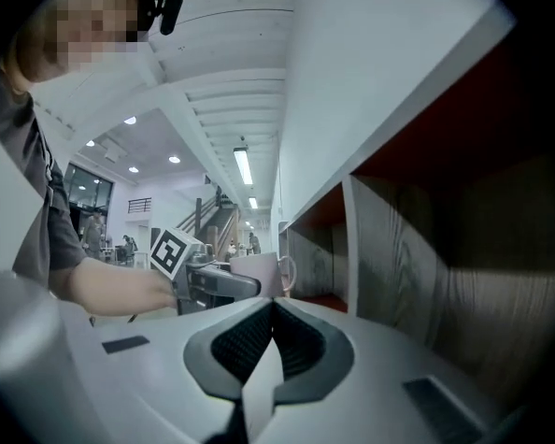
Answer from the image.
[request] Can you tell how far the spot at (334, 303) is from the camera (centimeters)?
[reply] roughly 31.8 cm
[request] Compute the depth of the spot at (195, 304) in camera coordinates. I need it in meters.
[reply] roughly 0.181 m
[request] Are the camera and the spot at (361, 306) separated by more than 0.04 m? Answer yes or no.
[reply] yes
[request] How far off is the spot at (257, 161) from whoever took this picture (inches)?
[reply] roughly 106.7 in
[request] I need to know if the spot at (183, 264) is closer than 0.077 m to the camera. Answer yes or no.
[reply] no
